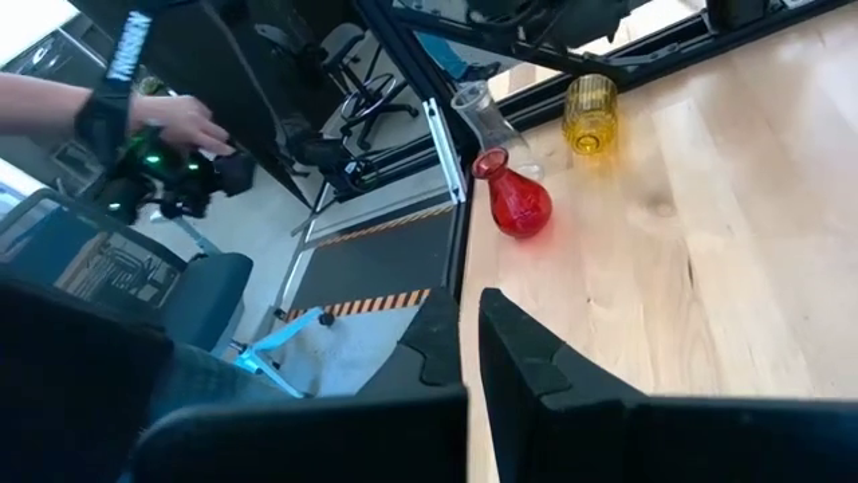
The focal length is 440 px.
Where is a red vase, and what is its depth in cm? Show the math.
Pixel: (519, 196)
Edge pixels: (475, 162), (541, 228)
Span in pixels = √((541 - 475)² + (228 - 162)²) = 93 px
Actual span ≈ 10.6 cm
Distance = focal length · actual span / span in pixels = 440 · 10.6 / 93 = 50.2 cm
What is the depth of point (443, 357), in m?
0.07
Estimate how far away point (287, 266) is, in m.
2.59
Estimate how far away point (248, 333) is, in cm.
232.7
